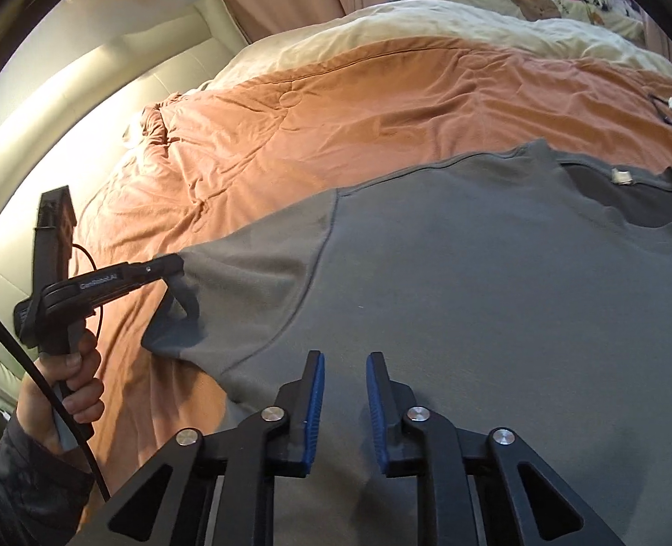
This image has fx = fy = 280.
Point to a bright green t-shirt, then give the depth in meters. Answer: not in frame
Checking: how far is pixel [282, 261] from my camera right now, in meters? Answer: 0.225 m
What distance separates pixel [506, 271] from the camera, in meters? Answer: 0.158 m
Depth to the grey T-shirt @ [487, 277], please. [meters] Answer: 0.161 m
